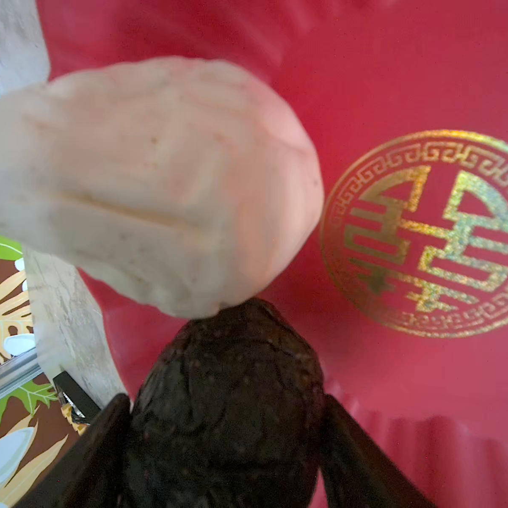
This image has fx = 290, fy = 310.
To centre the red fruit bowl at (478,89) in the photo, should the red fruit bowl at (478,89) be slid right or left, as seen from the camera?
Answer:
Left
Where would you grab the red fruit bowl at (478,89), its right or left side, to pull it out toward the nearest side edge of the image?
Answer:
Right
